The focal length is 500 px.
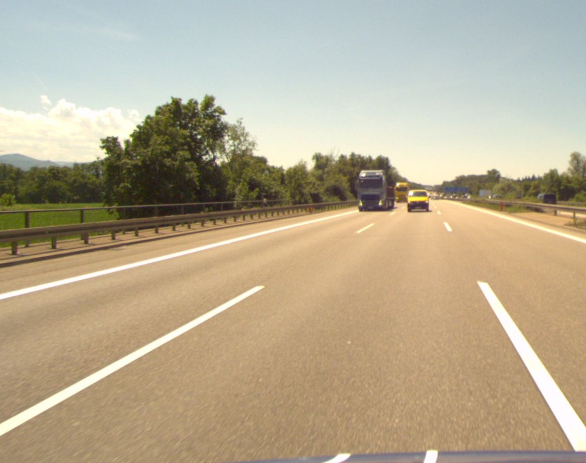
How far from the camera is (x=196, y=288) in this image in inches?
397

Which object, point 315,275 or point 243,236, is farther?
point 243,236

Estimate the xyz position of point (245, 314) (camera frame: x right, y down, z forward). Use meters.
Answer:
(-0.56, 1.17, 7.70)

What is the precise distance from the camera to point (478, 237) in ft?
53.9

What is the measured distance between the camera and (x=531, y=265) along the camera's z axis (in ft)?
32.6

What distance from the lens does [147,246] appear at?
1857 centimetres

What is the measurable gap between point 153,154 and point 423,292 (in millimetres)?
33231

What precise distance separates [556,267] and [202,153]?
3712 cm

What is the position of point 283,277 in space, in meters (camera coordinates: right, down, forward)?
(-0.06, 0.93, 10.79)

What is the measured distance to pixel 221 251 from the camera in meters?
16.3

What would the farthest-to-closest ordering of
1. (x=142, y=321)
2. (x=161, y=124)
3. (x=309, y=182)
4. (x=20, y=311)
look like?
(x=309, y=182)
(x=161, y=124)
(x=20, y=311)
(x=142, y=321)

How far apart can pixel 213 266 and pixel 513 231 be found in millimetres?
11627

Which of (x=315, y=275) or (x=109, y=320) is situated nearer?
(x=109, y=320)

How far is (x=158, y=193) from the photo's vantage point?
43.0 m

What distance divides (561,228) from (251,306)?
615 inches

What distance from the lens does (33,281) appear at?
1210 cm

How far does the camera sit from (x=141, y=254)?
645 inches

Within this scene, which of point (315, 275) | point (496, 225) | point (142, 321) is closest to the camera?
point (142, 321)

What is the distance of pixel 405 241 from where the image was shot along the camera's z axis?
1683cm

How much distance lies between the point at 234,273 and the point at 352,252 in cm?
415

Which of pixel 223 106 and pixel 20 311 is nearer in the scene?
pixel 20 311

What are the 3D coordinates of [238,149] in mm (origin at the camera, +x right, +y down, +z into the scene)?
(-4710, -8245, 52895)

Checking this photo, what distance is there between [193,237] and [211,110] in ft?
95.2
